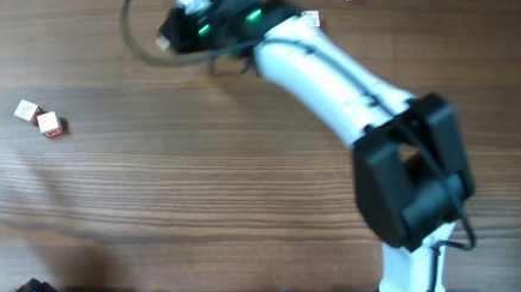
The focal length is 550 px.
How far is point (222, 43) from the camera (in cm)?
73.0
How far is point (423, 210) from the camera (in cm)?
49.4
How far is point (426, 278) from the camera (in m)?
0.60
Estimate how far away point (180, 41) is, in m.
0.76
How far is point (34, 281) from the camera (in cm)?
70.8
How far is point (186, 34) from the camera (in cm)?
76.0
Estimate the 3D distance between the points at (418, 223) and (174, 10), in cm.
42.0
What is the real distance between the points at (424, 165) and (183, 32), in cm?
37.6
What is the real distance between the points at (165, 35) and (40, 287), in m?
0.40
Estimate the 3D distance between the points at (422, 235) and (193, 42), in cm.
40.0
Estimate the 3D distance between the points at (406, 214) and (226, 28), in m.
0.30
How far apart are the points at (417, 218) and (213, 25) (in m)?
0.35
